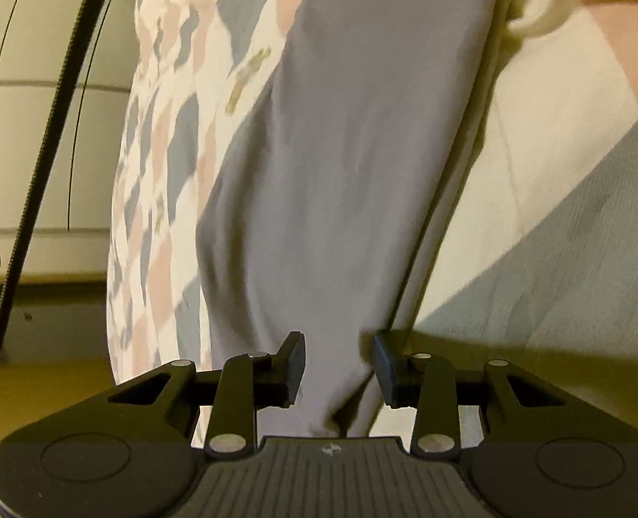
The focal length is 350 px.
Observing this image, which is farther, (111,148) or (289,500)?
(111,148)

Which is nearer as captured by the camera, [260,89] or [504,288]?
[504,288]

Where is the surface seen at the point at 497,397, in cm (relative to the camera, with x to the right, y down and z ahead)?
(4.1, 3.2, 6.9)

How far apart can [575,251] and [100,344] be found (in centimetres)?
253.9

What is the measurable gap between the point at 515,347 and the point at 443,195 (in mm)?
63

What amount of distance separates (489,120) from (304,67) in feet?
0.400

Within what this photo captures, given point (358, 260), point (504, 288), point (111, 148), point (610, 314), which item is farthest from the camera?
point (111, 148)

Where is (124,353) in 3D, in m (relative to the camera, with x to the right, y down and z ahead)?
(-0.542, 0.256, 0.841)

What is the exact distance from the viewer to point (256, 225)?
234 millimetres

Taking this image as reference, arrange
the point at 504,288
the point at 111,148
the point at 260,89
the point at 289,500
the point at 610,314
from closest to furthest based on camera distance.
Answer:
the point at 289,500 < the point at 610,314 < the point at 504,288 < the point at 260,89 < the point at 111,148

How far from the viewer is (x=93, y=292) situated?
1.914m

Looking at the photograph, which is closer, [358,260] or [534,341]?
[534,341]

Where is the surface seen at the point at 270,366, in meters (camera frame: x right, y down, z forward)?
(-0.014, 0.031, 0.098)

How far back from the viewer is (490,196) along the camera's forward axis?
113 millimetres

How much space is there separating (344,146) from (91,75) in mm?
1874

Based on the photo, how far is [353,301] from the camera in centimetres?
16.1

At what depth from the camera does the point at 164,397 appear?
0.072 meters

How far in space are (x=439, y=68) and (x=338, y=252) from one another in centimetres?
9.9

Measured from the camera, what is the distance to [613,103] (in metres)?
0.073

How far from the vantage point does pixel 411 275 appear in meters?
0.140

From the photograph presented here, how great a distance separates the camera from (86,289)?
1877mm

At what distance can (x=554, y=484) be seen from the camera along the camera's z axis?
4.0cm

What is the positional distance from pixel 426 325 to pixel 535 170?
7.5 cm
